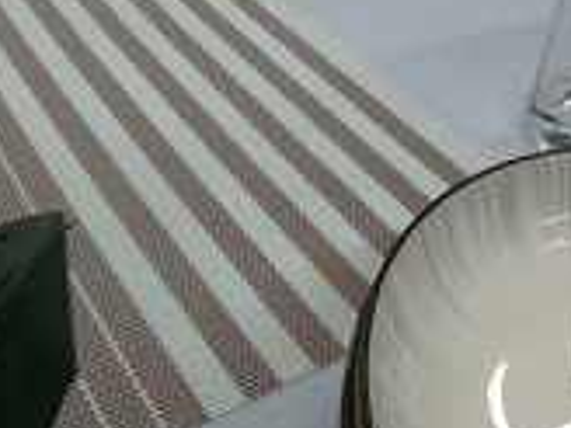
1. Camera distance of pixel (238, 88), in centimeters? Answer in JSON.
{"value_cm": 31.7}
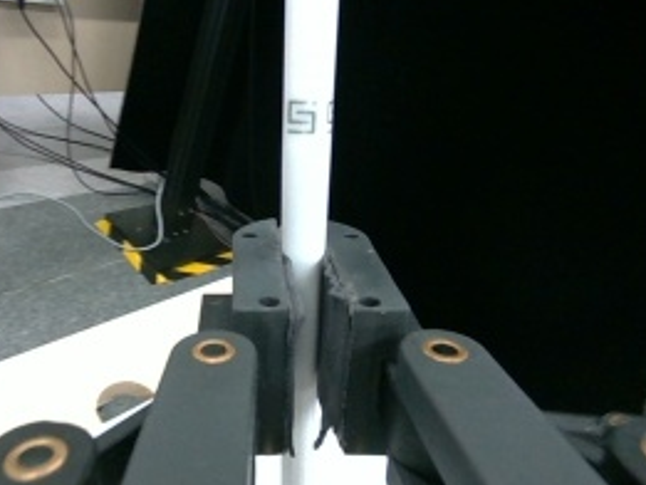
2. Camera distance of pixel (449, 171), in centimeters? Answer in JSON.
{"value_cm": 113.7}
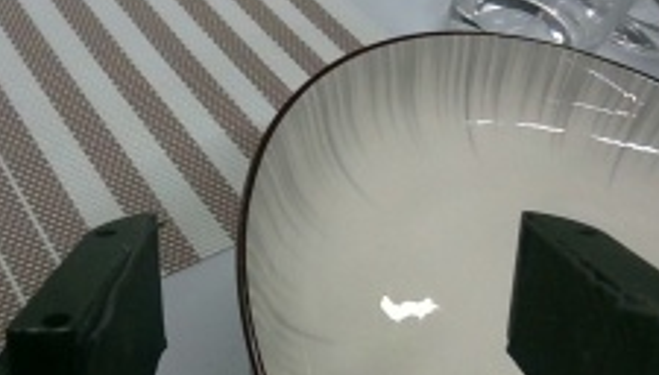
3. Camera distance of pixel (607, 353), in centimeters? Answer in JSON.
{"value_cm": 8.0}
